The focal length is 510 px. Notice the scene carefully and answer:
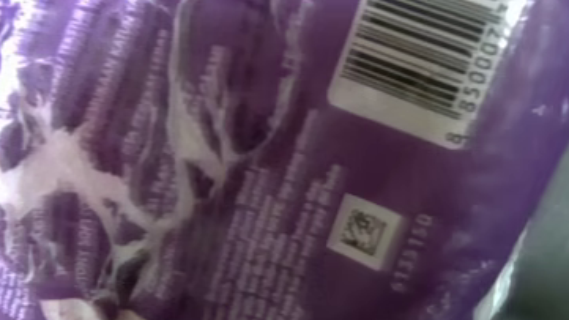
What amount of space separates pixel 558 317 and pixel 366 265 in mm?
66

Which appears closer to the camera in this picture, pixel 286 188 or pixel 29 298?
pixel 286 188

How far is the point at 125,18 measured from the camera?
7.6cm

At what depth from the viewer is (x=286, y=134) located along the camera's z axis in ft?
0.225

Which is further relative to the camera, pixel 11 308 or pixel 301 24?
pixel 11 308

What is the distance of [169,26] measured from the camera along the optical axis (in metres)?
0.073

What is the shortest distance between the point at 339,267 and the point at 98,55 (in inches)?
1.81

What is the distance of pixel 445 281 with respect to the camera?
64 millimetres

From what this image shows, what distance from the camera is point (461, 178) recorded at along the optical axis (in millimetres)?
63

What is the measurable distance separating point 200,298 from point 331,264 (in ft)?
0.068

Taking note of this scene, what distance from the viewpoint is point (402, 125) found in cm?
6.4

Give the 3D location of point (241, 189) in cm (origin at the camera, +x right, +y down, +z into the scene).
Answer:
(-0.6, 0.4, 7.1)

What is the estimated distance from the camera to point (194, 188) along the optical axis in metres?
0.074

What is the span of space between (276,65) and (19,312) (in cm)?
6.3

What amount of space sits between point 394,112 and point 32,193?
5.8 cm

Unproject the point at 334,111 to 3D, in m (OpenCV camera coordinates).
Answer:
(0.007, -0.006, 0.067)

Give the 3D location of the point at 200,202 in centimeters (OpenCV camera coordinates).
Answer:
(-1.2, 0.6, 7.3)

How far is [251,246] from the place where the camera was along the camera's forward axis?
0.071 m

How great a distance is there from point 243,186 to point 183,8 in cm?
2.6

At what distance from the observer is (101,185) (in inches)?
3.10
